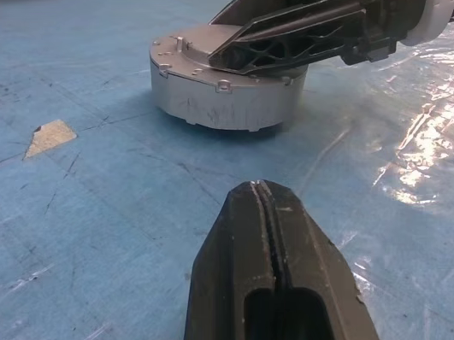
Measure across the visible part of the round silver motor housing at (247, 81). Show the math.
Physical size ≈ 8.2 cm
Edges: (151, 63), (301, 92)
Size in pixels = sqrt((301 - 151)^2 + (92 - 63)^2) = 153 px
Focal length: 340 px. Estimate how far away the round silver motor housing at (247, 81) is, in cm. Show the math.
Distance = focal length * physical size / size in pixels = 340 * 8.2 / 153 = 18.2 cm
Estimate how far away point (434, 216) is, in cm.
15.3
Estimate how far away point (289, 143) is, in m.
0.192
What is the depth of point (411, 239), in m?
0.141
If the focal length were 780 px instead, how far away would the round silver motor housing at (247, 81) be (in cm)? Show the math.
Distance = focal length * physical size / size in pixels = 780 * 8.2 / 153 = 41.8 cm
